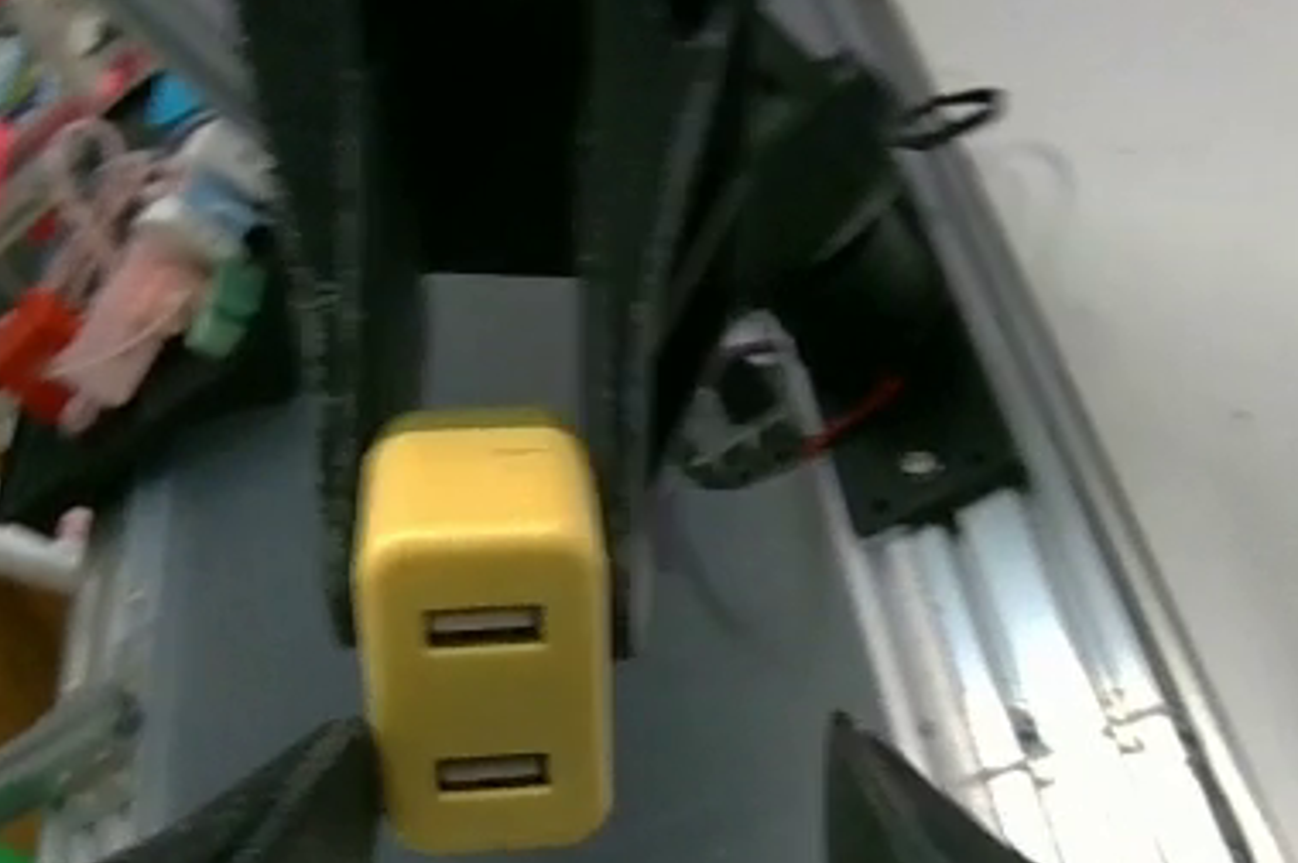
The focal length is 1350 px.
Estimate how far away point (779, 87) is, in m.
0.444
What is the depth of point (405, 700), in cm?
14.2
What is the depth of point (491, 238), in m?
0.180
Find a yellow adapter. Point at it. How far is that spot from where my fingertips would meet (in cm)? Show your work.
Where the fingertips would meet: pixel (595, 749), depth ≈ 14.9 cm
Yellow adapter: pixel (484, 563), depth ≈ 13.7 cm
Forward = object depth - fingertip depth = 13.7 - 14.9 = -1.2 cm
Right of the fingertips ≈ -1.1 cm
Down from the fingertips ≈ -2.0 cm
Distance = √(forward² + right² + down²) = √((-1.2)² + (-1.1)² + (-2.0)²) = 2.6 cm
